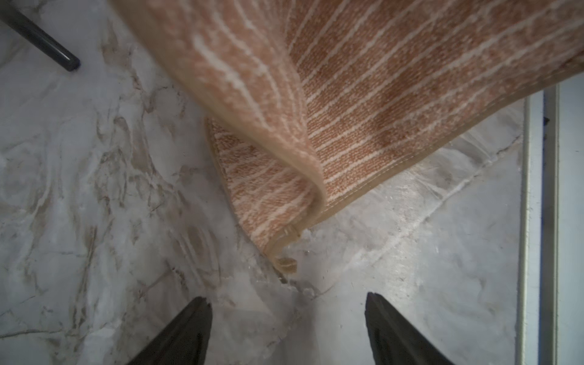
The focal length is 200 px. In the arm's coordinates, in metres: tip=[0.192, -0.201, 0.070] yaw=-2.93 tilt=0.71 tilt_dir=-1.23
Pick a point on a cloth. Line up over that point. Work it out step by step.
Cloth: at (335, 89)
Going straight down, the gripper lands at: (297, 280)
Gap right in the image: about 0.029 m
Gap up in the image: about 0.115 m
Image right, in the arm's axes = (cos(yaw), sin(yaw)) = (cos(-2.93), sin(-2.93)) = (-0.978, -0.210)
Image up, in the arm's axes = (-sin(yaw), cos(yaw)) = (0.210, -0.978)
Move = gap right * image right + gap up * image up = 0.029 * (-0.978, -0.210) + 0.115 * (0.210, -0.978) = (-0.004, -0.119) m
Goal = tip + move = (0.192, -0.201) + (-0.004, -0.119) = (0.188, -0.320) m
Length of the move = sqrt((-0.004)^2 + (-0.119)^2) = 0.119 m
Lined up already (within 0.02 m)? 0.119 >= 0.02, so no
